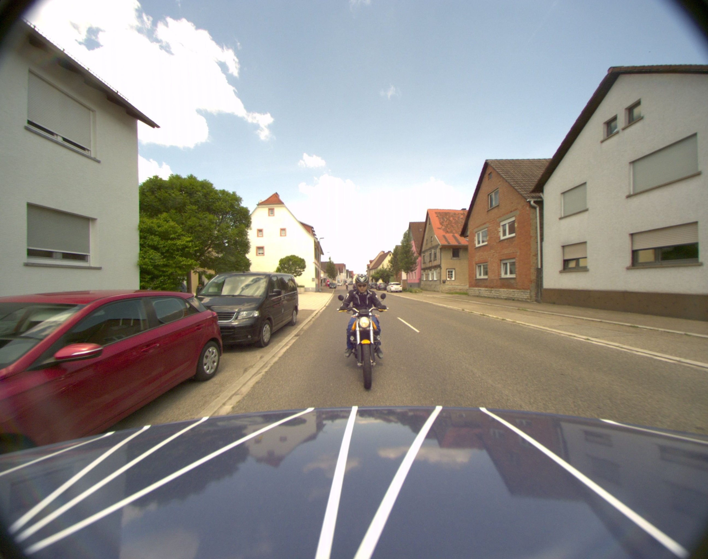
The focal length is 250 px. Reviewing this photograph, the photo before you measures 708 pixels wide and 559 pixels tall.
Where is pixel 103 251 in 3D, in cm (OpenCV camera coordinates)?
(-728, -89, 718)

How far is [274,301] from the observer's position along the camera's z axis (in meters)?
6.38

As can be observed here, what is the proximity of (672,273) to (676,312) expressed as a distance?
1.28 metres

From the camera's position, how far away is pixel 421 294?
29.8 meters

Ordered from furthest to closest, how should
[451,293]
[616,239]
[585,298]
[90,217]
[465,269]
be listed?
[465,269]
[451,293]
[585,298]
[616,239]
[90,217]

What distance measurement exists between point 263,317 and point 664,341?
32.6 feet

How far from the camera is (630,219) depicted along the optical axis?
31.1ft

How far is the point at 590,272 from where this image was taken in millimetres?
11121

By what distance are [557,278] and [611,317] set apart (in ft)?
13.5

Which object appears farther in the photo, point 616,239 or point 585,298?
point 585,298

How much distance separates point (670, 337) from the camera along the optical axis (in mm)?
6465

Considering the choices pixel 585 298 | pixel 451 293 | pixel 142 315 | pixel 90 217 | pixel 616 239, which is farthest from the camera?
pixel 451 293

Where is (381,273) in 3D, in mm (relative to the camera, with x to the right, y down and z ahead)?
(5875, -1969, 56809)

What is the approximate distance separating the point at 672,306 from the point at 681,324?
0.61 meters

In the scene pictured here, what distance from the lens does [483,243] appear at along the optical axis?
2267 centimetres

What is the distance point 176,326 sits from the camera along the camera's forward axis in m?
3.51

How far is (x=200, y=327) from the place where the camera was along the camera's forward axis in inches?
154

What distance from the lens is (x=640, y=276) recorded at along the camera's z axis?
912cm

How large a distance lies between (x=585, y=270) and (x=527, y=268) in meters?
3.44

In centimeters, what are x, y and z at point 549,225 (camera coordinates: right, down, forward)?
(1060, -310, 1360)

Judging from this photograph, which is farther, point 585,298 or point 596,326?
point 585,298

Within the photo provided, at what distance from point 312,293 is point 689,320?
3049 cm

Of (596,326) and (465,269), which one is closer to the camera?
(596,326)
